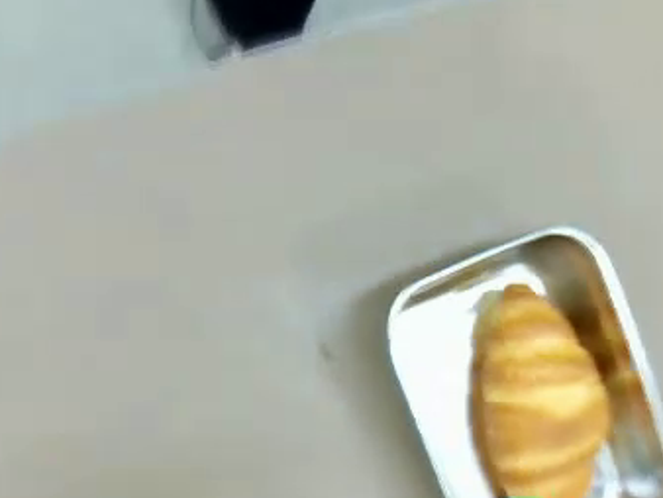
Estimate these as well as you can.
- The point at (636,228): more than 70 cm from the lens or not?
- Nope
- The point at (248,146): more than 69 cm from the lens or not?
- Nope
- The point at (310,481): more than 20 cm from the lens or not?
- Yep
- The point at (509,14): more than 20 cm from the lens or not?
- Yep
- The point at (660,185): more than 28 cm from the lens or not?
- Yep
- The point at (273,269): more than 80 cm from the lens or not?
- Nope
